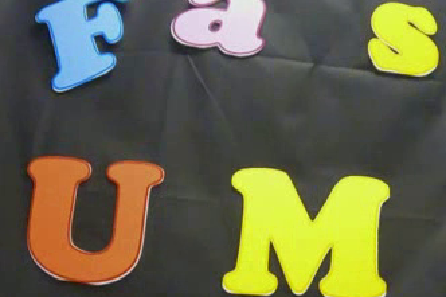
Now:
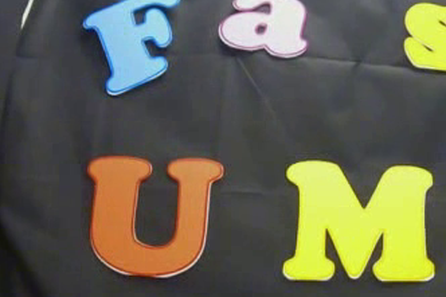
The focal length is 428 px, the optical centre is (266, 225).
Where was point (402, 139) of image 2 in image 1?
[359, 147]
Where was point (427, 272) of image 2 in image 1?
[378, 290]
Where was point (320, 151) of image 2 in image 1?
[269, 157]
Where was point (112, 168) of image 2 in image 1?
[51, 169]
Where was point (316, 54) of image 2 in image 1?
[272, 53]
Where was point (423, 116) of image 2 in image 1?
[384, 123]
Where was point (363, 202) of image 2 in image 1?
[312, 213]
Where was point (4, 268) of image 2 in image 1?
out of view
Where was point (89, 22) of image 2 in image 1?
[41, 15]
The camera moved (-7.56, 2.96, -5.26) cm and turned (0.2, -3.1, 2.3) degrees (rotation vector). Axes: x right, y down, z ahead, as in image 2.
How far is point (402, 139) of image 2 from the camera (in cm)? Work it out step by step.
In image 1: (359, 147)
Lens distortion: too large to triangulate
Depth by eye ≈ 94.6 cm
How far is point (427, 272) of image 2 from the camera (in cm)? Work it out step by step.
In image 1: (378, 290)
Lens distortion: too large to triangulate
Depth by eye ≈ 89.8 cm
